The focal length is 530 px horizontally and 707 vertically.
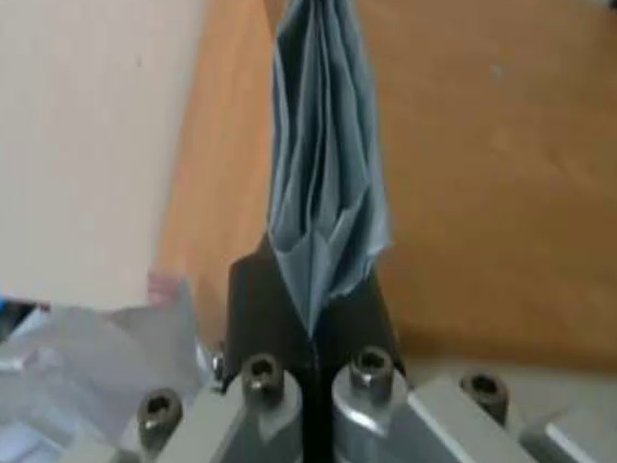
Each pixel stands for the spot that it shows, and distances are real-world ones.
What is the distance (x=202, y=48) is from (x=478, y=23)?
22.9 cm

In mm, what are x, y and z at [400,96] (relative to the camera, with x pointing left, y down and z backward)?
(-51, -57, -301)

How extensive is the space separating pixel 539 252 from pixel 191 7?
0.355 metres

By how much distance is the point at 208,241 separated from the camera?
38.1cm

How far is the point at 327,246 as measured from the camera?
0.113 m

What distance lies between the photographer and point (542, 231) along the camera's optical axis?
0.273 meters

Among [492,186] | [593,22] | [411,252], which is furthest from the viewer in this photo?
[593,22]

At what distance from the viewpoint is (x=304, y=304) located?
115mm

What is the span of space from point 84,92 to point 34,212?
135 mm

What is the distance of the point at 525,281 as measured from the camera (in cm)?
24.5

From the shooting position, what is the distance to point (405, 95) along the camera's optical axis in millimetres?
303

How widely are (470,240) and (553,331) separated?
43mm

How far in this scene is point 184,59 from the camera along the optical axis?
51.2 cm

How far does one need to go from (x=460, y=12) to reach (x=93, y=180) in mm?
390

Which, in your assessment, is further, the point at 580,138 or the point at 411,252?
the point at 580,138

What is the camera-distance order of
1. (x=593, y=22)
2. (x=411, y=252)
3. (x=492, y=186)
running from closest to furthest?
(x=411, y=252)
(x=492, y=186)
(x=593, y=22)

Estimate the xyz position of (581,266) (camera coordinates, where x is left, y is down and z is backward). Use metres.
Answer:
(-0.130, 0.012, -0.269)

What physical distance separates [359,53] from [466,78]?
257 millimetres

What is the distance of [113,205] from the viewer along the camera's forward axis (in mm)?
583

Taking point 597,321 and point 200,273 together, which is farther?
point 200,273

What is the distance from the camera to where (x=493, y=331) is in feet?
0.722

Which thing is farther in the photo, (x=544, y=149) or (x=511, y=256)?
(x=544, y=149)

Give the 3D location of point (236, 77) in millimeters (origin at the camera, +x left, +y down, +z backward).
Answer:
(49, -78, -349)
